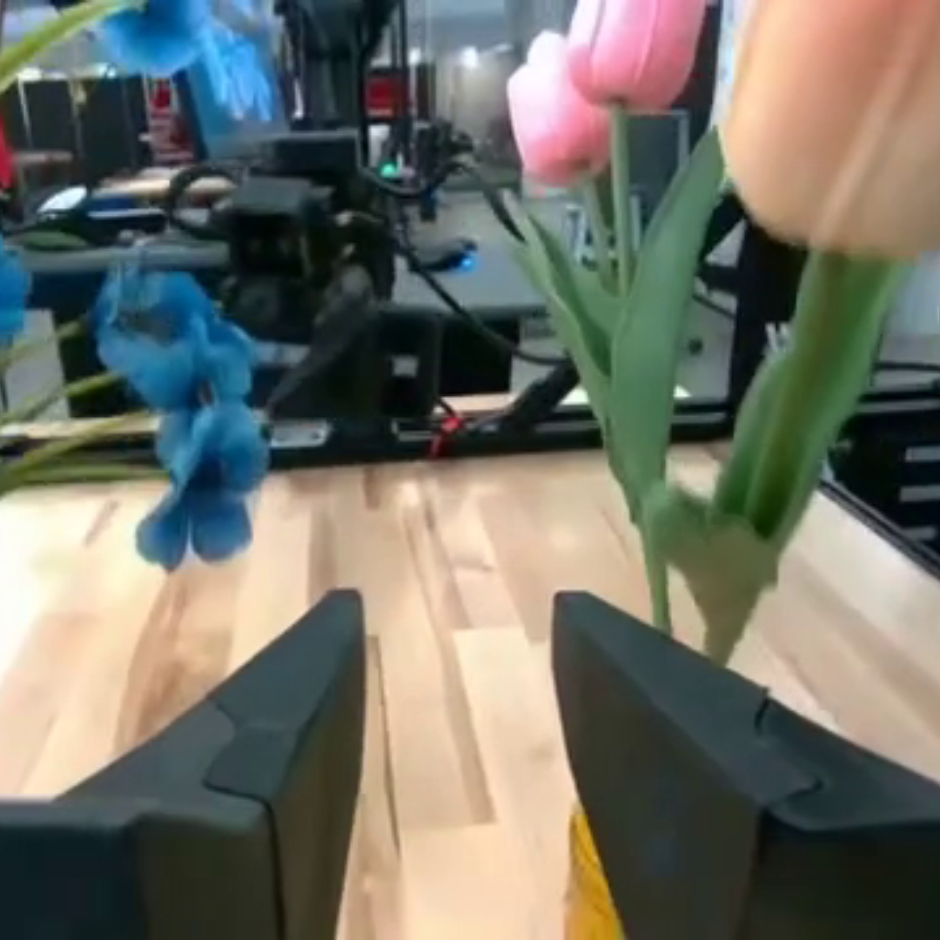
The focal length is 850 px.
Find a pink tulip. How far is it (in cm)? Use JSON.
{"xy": [630, 53], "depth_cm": 21.7}
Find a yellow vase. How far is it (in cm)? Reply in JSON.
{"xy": [583, 896], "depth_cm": 26.2}
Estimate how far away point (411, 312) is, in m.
0.424
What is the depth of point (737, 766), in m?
0.063
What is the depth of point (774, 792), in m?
0.059
